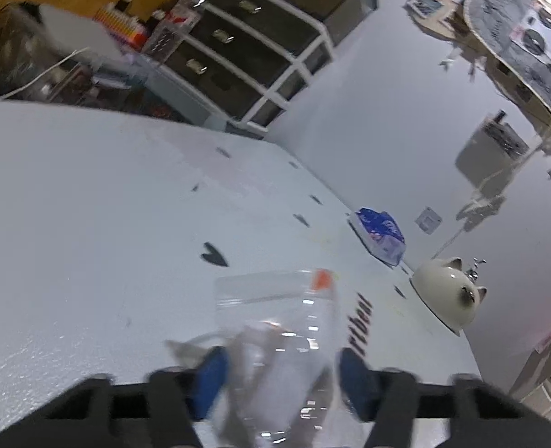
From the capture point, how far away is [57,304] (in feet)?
0.411

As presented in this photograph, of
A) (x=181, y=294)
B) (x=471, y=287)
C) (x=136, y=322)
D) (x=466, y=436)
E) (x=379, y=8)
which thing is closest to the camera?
(x=466, y=436)

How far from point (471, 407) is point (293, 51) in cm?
73.1

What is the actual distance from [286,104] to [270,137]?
0.354 ft

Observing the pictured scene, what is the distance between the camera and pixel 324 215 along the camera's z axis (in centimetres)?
62.4

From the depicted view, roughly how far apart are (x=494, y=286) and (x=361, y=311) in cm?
65.0

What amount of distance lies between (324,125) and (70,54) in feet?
2.095

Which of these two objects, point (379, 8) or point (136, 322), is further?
point (379, 8)

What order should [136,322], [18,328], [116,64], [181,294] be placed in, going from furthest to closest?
[116,64], [181,294], [136,322], [18,328]

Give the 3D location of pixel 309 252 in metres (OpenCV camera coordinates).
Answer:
(0.040, 0.033, 0.402)

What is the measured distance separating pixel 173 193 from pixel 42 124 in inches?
5.23

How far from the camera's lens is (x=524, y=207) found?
0.735 meters

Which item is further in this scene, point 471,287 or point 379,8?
point 379,8

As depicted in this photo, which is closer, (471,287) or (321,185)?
(471,287)

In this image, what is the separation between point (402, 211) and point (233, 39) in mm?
588

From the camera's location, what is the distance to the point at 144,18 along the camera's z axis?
0.854 meters

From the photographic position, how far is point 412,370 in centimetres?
34.0

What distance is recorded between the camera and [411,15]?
76.1cm

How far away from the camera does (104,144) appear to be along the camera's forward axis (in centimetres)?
27.0

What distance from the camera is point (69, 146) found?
22.8cm

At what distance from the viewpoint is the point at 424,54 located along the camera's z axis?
0.770 meters

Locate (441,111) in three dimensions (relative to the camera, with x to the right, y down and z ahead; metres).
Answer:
(0.421, -0.305, 0.781)

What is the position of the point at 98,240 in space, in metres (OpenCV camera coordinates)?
(-0.101, 0.007, 0.176)
